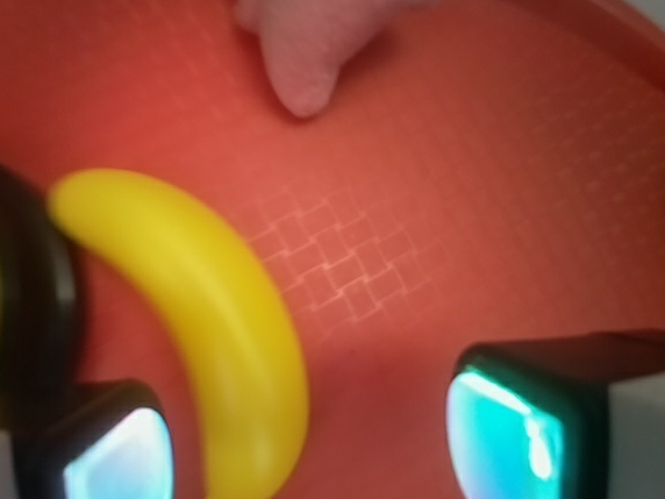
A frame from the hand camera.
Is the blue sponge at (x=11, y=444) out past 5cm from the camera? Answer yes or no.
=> I don't see a blue sponge.
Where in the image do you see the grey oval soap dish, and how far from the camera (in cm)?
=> I can't see the grey oval soap dish here.
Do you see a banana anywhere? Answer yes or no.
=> yes
